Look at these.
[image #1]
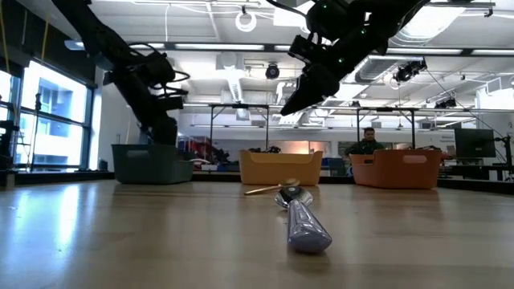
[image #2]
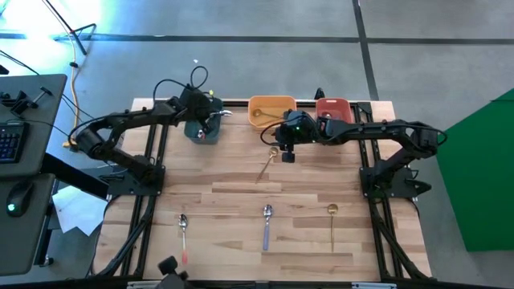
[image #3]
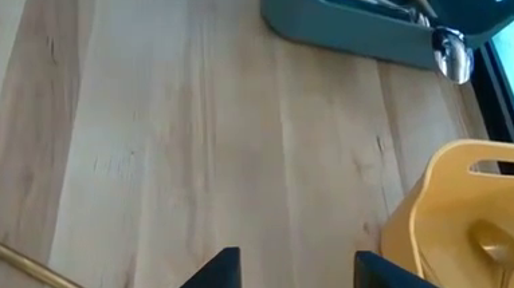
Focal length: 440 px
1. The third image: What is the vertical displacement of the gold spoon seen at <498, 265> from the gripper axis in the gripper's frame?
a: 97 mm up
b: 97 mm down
b
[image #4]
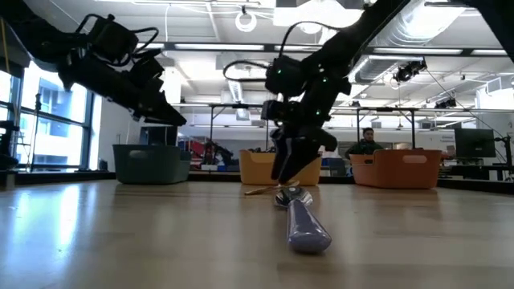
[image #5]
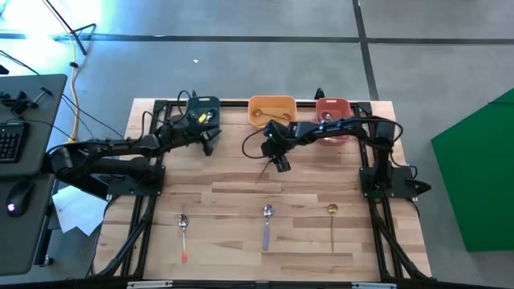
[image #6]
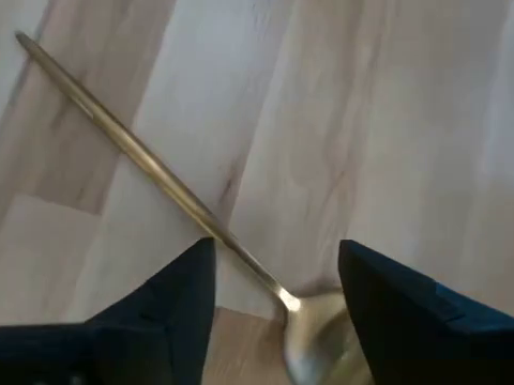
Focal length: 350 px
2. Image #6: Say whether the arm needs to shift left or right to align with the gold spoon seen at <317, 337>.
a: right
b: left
a
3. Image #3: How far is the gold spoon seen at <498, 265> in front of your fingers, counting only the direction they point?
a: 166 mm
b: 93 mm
a
